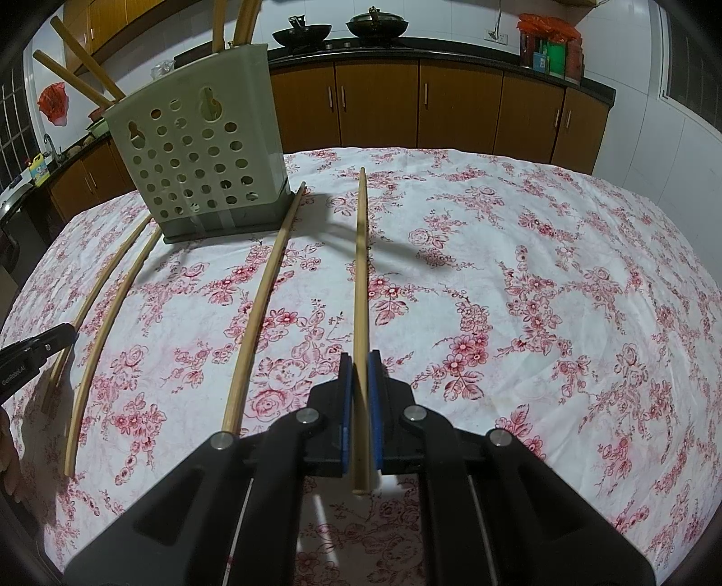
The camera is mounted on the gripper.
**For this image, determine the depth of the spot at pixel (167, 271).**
About 19.0 centimetres from the camera.

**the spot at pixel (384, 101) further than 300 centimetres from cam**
nope

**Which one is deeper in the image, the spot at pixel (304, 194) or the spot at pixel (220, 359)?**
That's the spot at pixel (304, 194).

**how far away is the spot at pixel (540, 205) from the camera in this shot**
About 23.0 centimetres from the camera.

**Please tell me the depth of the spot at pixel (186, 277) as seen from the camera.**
I'd estimate 18.1 centimetres.

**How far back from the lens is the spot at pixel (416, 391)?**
Maybe 12.3 centimetres.

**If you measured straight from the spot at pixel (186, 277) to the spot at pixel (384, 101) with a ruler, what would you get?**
About 127.6 centimetres, straight-line.

